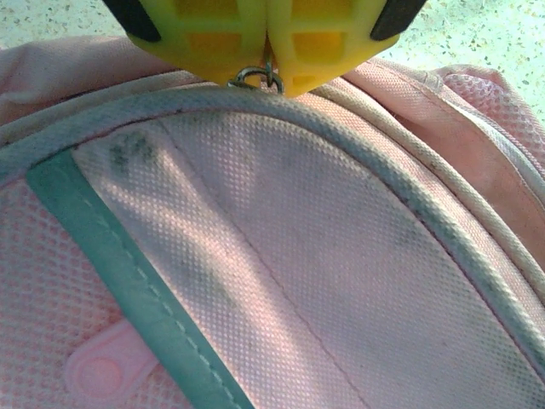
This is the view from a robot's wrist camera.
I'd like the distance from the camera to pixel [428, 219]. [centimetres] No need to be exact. The depth is 8 centimeters.
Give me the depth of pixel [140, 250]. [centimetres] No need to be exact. Roughly 7 centimeters from the viewpoint.
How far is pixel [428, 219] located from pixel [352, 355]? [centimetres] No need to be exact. About 4 centimeters apart.
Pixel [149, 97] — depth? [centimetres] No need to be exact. Estimated at 7 centimeters.
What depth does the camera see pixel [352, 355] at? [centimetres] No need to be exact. The depth is 8 centimeters.
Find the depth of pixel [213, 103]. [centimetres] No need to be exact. I'd estimate 8 centimeters.
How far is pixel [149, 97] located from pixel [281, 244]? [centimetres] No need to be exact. Straight line: 4 centimeters.
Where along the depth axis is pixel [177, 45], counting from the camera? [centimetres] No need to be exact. I'd estimate 6 centimeters.
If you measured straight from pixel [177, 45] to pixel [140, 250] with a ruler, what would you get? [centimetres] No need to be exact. Around 4 centimeters, point to point.
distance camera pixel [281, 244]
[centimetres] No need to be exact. Approximately 8 centimeters.
